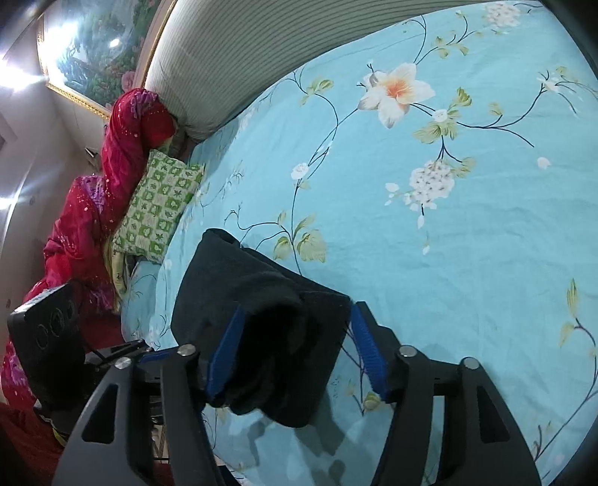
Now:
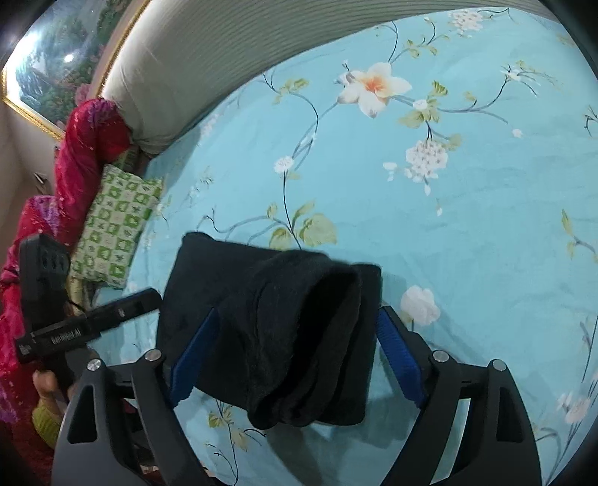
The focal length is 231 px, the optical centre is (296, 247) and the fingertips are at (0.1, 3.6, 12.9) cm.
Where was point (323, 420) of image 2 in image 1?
[270, 416]
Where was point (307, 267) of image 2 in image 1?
[262, 295]
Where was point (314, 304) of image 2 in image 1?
[264, 325]
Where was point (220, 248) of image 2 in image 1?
[226, 252]
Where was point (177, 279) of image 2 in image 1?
[191, 274]
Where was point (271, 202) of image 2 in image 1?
[282, 208]
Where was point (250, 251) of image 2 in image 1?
[245, 261]
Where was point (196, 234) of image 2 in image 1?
[213, 232]
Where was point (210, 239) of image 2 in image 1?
[224, 239]
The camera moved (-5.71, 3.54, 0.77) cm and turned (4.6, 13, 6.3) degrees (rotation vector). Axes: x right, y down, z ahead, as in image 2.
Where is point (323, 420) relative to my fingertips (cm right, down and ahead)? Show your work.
Same point in image 1: (270, 416)
Lens distortion: too large to triangulate
Estimated depth ~ 12.9 cm
Right of the camera ~ 1.9 cm
Down from the camera ~ 12.2 cm
From the fingertips = (right, down, depth) - fingertips = (1.9, 12.2, 12.9) - (0.1, 3.6, 12.9) = (1.8, 8.6, 0.0) cm
Between the fingers? no
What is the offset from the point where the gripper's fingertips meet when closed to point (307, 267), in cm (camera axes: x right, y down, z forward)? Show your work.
Same point in image 1: (262, 295)
Lens distortion: small
Corrected for the turn = (262, 295) rotated by (-4.6, -13, -6.3) degrees = (211, 325)
Disparity in x = 211 - 307 = -96 px
Pixels from centre = 211 - 296 = -85 px
Depth = (focal length * move right - pixels from centre * move ahead) / disparity = (231 * (-5.71) - (-85) * 0.77) / (-96) = (-1319.01 - (-65.45)) / (-96) = -1253.56 / (-96) = 13.1 cm
Right of the camera = (x - centre x) * depth / focal length = (307 - 296) * 13.1 / 231 = 0.6 cm
Down from the camera = (y - centre y) * depth / focal length = (267 - 247) * 13.1 / 231 = 1.1 cm
From the fingertips = (right, down, depth) - fingertips = (0.6, 1.1, 13.1) - (0.1, 3.6, 12.9) = (0.5, -2.5, 0.2) cm
Between the fingers? no
